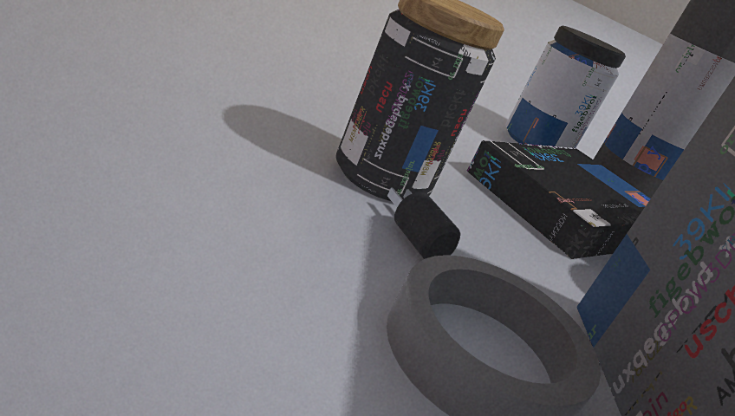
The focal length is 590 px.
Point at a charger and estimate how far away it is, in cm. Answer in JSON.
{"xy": [425, 224], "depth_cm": 34.3}
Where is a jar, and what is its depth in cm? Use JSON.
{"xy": [564, 90], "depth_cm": 58.8}
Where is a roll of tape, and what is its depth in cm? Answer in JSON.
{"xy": [467, 375], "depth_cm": 24.0}
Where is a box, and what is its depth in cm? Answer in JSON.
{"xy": [561, 194], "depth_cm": 44.5}
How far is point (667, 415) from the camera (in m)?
0.26
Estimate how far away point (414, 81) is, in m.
0.36
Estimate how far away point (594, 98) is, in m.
0.59
